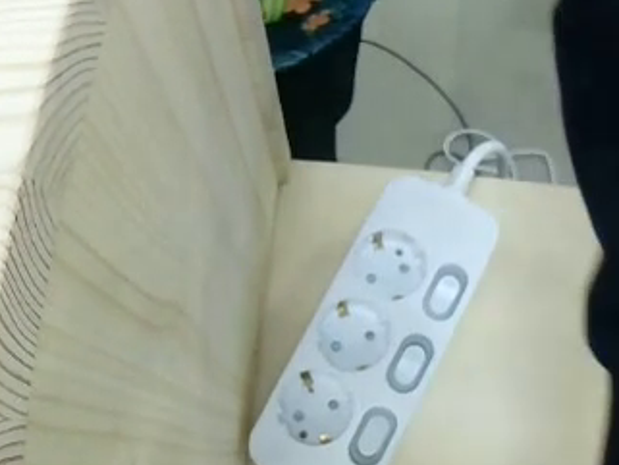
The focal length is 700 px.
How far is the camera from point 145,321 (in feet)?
0.617

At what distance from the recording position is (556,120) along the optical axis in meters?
1.468

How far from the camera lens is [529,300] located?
1.282 feet

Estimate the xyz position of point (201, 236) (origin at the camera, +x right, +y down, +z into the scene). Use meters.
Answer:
(-0.038, 0.001, 0.247)

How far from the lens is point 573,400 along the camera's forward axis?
36.9 cm

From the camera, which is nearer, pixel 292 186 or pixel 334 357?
pixel 334 357

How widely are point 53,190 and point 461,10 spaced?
1602mm

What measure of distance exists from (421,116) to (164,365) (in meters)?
1.341

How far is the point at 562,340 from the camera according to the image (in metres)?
0.381

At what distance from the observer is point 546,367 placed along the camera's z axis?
0.377 meters

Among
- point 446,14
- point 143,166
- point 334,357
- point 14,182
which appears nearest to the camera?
point 14,182

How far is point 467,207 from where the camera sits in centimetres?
37.3

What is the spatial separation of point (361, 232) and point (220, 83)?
15.4 cm

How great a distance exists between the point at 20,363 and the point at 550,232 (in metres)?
0.350

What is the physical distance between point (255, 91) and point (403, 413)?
0.172 m

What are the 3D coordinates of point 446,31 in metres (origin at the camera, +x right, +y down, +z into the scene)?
(0.311, -0.472, 1.563)

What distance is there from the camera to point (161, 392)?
212mm

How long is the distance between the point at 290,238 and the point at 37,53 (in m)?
0.297

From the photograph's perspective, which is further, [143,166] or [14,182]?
[143,166]

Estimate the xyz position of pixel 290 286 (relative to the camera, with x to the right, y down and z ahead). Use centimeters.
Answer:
(-1.1, 3.1, 40.3)

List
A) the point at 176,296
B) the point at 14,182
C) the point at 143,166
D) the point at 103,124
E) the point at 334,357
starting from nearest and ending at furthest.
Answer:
the point at 14,182 < the point at 103,124 < the point at 143,166 < the point at 176,296 < the point at 334,357

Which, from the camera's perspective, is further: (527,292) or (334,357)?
(527,292)

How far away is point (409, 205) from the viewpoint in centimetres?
37.3
